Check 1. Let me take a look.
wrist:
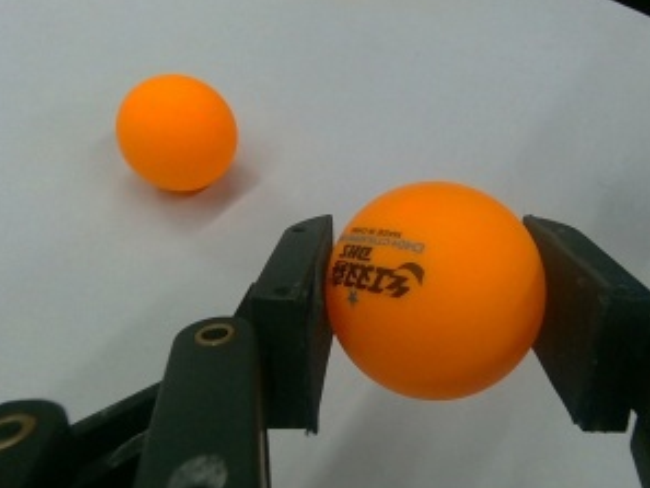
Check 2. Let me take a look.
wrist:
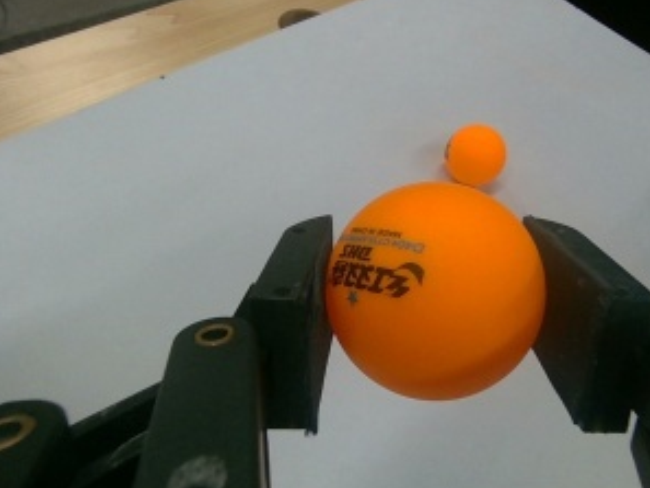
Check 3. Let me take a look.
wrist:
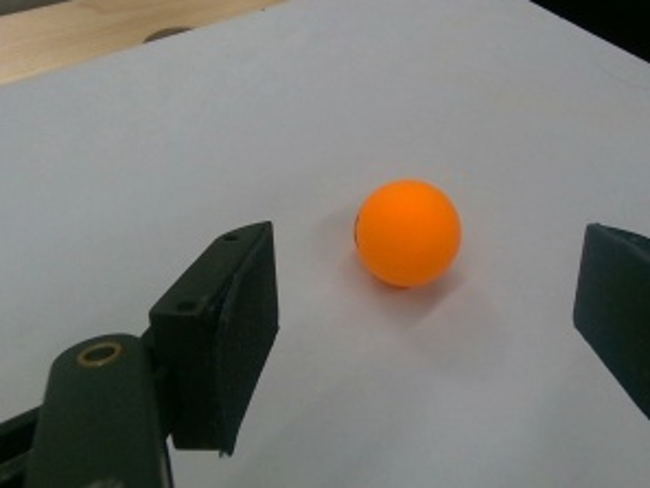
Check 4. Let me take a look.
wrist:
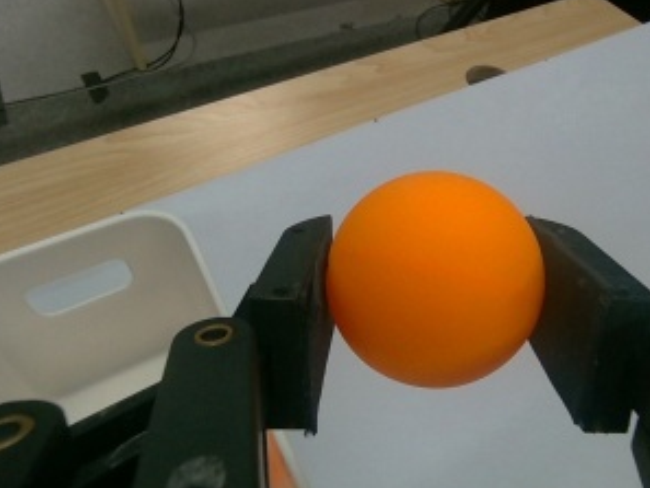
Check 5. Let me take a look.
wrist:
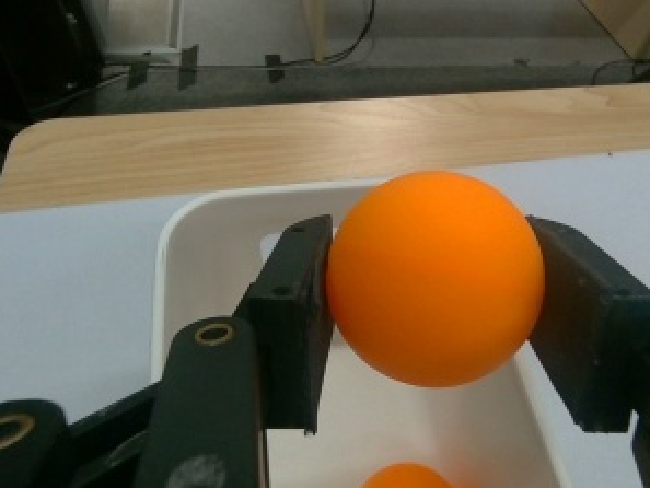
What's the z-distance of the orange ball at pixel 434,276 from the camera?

Around 0.081 metres.

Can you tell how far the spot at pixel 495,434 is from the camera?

Somewhere near 0.142 metres.

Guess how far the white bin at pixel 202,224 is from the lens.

Around 0.163 metres.

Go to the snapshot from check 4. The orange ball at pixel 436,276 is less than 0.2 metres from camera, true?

Yes

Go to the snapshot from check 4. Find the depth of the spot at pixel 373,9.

1.779 metres from the camera.

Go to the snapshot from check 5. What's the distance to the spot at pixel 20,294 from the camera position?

Maybe 0.253 metres.

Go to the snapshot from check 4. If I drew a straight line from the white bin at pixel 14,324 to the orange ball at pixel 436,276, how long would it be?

Roughly 0.206 metres.

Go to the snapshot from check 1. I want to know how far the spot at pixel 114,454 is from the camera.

About 0.068 metres from the camera.

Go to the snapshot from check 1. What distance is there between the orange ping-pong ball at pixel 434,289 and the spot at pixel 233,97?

Around 0.170 metres.

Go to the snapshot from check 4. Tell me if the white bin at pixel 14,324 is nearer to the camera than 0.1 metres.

No

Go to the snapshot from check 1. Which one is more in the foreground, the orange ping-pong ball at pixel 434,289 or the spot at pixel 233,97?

The nearer one is the orange ping-pong ball at pixel 434,289.

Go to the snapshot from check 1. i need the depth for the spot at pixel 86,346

Its depth is about 0.152 metres.

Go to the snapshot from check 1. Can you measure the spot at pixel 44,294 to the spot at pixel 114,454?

approx 0.112 metres

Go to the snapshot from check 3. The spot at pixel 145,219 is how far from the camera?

Depth: 0.200 metres.

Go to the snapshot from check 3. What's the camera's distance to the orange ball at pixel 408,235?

Around 0.164 metres.

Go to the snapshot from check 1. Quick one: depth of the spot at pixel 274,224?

Around 0.182 metres.

